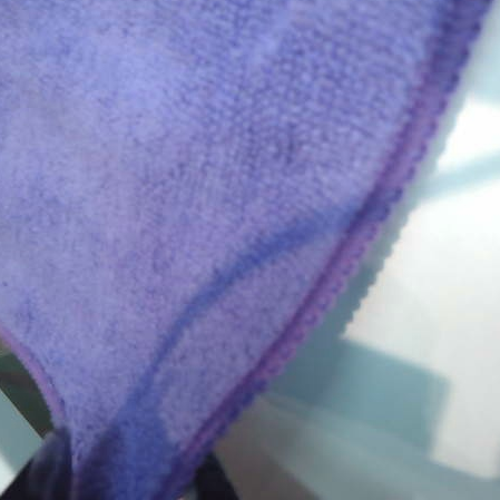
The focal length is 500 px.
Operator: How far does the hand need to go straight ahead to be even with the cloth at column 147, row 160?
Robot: It's 33 millimetres.
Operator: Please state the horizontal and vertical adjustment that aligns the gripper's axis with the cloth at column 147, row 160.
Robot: You'd move 2 millimetres right and 40 millimetres up.
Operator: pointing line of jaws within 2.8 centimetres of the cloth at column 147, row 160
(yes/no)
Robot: No.
